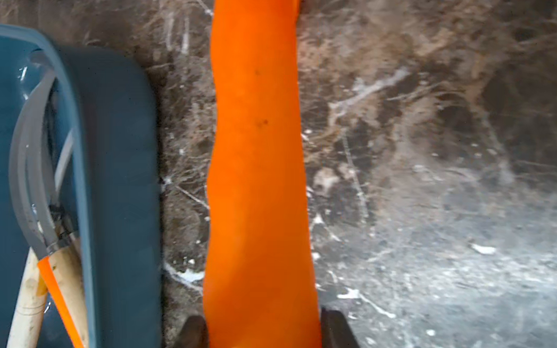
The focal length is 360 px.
Which is the more distant of the spot at <365, 65> and the spot at <513, 74>? Use a full sentence.
Comparing how far the spot at <365, 65> and the spot at <513, 74> are from the camera, the farther is the spot at <365, 65>.
Estimate depth: the spot at <480, 16>. (in centimeters) Use a full sentence.
The photo places the spot at <480, 16> at a depth of 14.0 cm.
Does the spot at <410, 340> or the spot at <500, 322> sit farther from the camera? Use a full sentence.
In this photo, of the spot at <410, 340> and the spot at <500, 322>, the more distant one is the spot at <410, 340>.
In three-dimensional space, how far apart are the spot at <513, 74> and the spot at <500, 322>? (in centimeters) Use a full sentence.
The distance from the spot at <513, 74> to the spot at <500, 322> is 10.0 cm.
Find the distance between the spot at <338, 9> and the camera. (in centimeters) Use a full sentence.
The camera is separated from the spot at <338, 9> by 16.9 cm.
How distant is the spot at <368, 52> from the spot at <410, 340>? (in centimeters) Use a full sentence.
Going straight from the spot at <410, 340> to the spot at <368, 52> covers 13.6 cm.
At what distance from the camera does the spot at <368, 52> appear? (in centimeters) Use a full sentence.
The camera is separated from the spot at <368, 52> by 16.7 cm.
